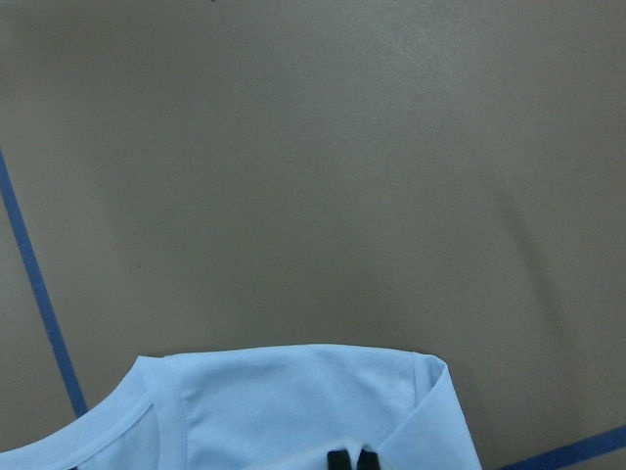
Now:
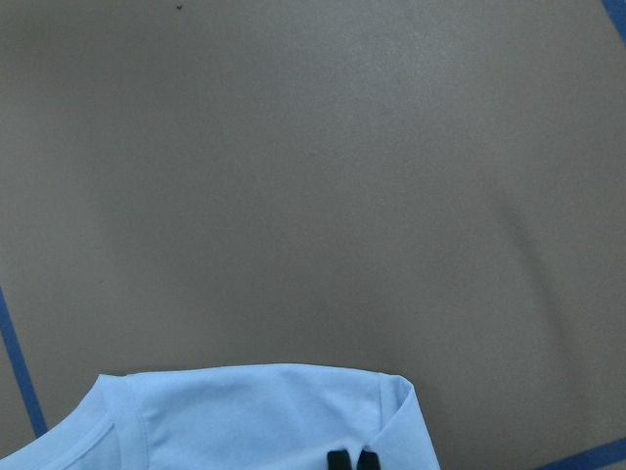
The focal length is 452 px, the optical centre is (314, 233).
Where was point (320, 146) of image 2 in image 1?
[352, 133]
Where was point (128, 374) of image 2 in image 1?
[167, 355]
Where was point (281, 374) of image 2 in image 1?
[316, 354]
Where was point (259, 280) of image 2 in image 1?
[294, 264]
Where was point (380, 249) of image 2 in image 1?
[412, 232]
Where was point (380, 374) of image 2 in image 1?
[414, 353]
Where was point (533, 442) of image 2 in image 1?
[564, 418]
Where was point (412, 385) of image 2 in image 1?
[445, 364]
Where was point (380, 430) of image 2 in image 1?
[414, 407]
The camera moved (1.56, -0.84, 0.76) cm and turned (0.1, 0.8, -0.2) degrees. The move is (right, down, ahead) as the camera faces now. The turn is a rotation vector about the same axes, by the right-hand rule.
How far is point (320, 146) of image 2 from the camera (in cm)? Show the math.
Same point in image 1: (352, 133)
Lens distortion: small
Without the rotation = (352, 133) rotated by (-0.1, -0.8, 0.2) degrees = (346, 134)
Disparity in x = 346 − 320 = 26 px
Pixels from centre = 346 − 314 = 32 px
Depth = (focal length × move right − pixels from centre × move ahead) ÷ disparity = (452 × 1.56 − 32 × 0.76) ÷ 26 = (705.12 − 24.32) ÷ 26 = 680.8 ÷ 26 = 26.2 cm
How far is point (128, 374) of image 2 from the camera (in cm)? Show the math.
Same point in image 1: (167, 355)
Lens distortion: small
Without the rotation = (167, 355) rotated by (-0.1, -0.8, 0.2) degrees = (159, 356)
Disparity in x = 159 − 128 = 31 px
Pixels from centre = 159 − 314 = -155 px
Depth = (focal length × move right − pixels from centre × move ahead) ÷ disparity = (452 × 1.56 − (-155) × 0.76) ÷ 31 = (705.12 − (-117.8)) ÷ 31 = 822.92 ÷ 31 = 26.5 cm
